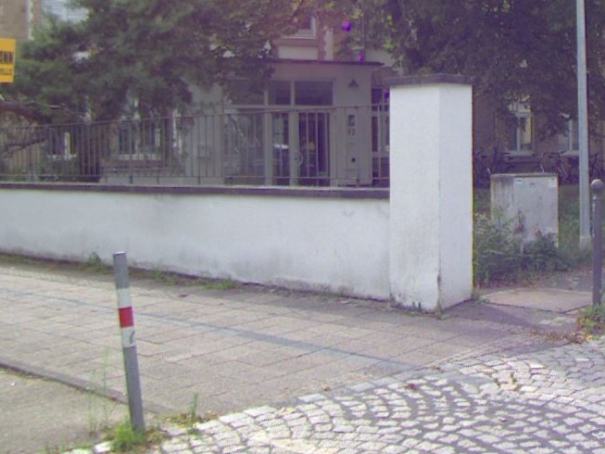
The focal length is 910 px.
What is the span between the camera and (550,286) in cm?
890

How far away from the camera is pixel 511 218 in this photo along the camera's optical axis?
941cm

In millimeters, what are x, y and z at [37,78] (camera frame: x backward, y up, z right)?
(-20329, 3088, -5565)

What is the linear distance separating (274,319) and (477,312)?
73.1 inches

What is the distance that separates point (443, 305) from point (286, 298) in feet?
6.24

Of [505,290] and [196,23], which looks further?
[196,23]

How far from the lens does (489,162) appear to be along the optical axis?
100 ft

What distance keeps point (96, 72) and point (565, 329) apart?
1617cm

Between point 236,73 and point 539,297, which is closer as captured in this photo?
point 539,297

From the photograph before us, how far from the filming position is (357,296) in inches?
331

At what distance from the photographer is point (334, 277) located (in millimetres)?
8579

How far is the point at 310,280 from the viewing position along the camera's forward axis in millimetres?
8820

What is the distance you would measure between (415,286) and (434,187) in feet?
2.75

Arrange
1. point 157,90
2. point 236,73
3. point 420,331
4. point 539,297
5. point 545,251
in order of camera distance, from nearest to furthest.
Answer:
point 420,331, point 539,297, point 545,251, point 157,90, point 236,73

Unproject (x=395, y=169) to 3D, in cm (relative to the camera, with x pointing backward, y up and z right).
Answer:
(-780, 48, 81)

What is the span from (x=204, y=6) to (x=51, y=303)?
1208 centimetres

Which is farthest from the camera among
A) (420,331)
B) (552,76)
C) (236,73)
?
(236,73)

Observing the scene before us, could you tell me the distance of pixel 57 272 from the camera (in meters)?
12.2

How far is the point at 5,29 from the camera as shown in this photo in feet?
87.5

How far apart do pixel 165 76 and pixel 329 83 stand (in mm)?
5269

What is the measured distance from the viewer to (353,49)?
29159mm

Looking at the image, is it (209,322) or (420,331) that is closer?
(420,331)

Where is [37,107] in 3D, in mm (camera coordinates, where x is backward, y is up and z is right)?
(-19697, 2418, -5388)
